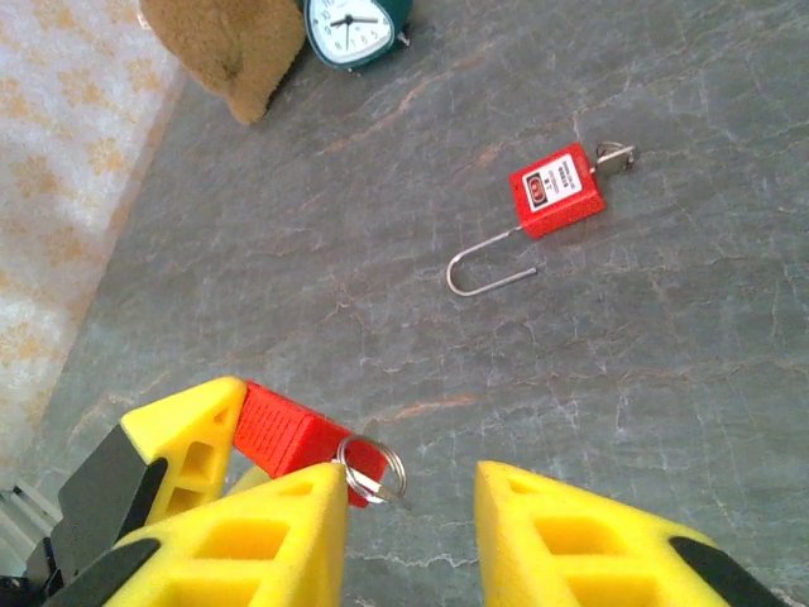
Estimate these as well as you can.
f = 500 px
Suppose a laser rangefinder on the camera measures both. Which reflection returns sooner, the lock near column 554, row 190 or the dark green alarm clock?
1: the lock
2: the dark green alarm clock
1
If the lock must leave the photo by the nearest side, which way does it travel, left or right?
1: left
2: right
2
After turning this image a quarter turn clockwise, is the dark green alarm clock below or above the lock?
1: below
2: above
2
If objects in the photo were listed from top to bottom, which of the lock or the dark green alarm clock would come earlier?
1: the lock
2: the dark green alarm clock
2
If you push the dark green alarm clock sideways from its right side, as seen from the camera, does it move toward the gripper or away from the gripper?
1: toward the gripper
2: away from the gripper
2
